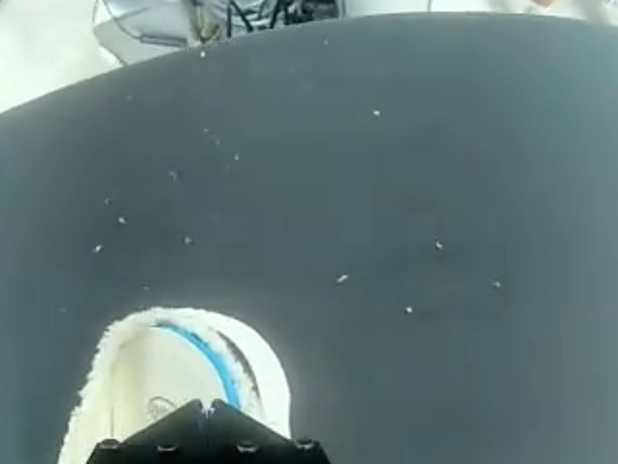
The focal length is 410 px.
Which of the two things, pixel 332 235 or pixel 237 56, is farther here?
pixel 237 56

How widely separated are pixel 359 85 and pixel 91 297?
0.557ft

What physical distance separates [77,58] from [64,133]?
119.9 cm

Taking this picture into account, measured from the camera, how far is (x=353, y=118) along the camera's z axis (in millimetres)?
188

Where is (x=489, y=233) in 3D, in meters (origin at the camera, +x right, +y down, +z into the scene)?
(0.083, 0.000, 0.172)

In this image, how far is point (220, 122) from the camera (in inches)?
7.62

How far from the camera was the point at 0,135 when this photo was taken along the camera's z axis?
0.684ft

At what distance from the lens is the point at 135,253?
18.3cm

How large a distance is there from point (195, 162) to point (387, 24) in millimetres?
128

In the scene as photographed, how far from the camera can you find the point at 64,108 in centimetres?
20.6

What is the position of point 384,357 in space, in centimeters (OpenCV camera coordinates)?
(3.3, 5.1, 16.5)

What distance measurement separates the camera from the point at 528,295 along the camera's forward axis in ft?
0.54

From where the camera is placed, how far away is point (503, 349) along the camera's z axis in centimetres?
16.2

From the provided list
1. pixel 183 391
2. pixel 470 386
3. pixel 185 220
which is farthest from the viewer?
pixel 185 220

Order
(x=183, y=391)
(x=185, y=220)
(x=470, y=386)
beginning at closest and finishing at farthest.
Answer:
(x=183, y=391) < (x=470, y=386) < (x=185, y=220)

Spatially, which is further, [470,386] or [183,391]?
[470,386]

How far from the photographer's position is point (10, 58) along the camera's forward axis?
3.781 ft

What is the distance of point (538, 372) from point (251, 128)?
0.18 meters

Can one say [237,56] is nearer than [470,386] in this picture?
No

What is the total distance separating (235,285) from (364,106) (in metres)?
0.10

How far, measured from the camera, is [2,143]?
207mm

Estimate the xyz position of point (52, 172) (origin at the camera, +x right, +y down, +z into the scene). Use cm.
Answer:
(-14.3, -3.7, 19.7)

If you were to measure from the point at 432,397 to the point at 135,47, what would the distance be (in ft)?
3.19
